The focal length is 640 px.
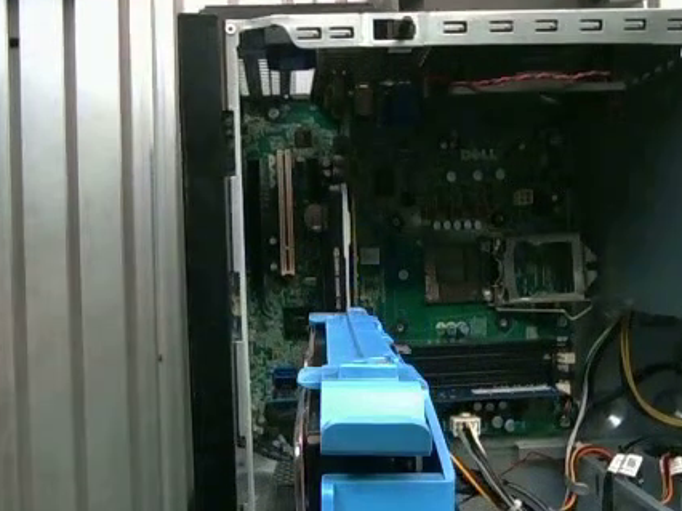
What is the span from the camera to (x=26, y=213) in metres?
0.45

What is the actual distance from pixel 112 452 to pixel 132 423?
0.082 feet

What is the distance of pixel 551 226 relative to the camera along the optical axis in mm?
456

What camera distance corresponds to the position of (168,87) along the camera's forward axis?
45.8 centimetres

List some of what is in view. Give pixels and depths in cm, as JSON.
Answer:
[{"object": "disk", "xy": [369, 447], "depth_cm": 10.9}, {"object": "green motherboard", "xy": [484, 221], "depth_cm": 45.7}]

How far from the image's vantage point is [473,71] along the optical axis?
12.79 inches

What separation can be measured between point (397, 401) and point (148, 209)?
37.9 cm

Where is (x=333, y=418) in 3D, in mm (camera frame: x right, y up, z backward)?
(-1, -28, -109)

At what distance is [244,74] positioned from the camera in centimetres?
37.5

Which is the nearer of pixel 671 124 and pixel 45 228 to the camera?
pixel 671 124

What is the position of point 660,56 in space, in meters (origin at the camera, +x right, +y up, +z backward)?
(0.173, 0.107, -0.346)

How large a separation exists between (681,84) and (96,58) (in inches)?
14.94

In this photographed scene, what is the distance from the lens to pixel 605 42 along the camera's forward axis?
0.30m

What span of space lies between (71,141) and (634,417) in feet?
1.50

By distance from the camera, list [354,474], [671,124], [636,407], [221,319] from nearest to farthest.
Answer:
[354,474] → [221,319] → [671,124] → [636,407]

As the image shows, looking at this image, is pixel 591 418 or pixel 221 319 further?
pixel 591 418

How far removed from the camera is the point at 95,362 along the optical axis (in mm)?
454

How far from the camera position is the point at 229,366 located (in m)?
0.29
